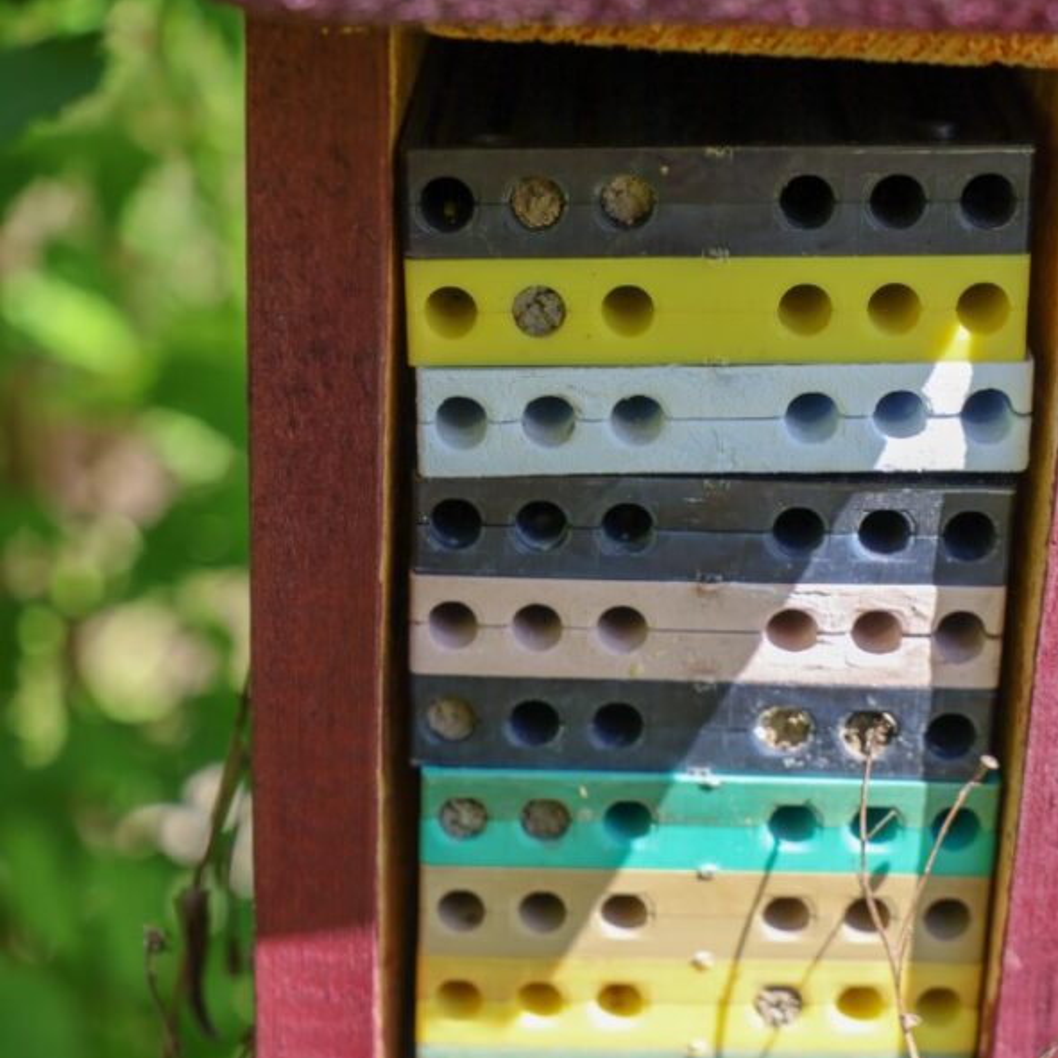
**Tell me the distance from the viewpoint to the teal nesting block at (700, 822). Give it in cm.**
About 58.5 cm.

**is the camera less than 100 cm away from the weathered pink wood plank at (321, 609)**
Yes.

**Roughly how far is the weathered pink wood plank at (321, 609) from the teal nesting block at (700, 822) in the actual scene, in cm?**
About 8.6 cm.

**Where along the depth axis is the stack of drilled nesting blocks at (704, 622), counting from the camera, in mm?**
It's about 568 mm away.

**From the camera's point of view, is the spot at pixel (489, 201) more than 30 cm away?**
Yes.

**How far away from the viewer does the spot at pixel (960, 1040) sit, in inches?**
Estimated at 23.4 in.

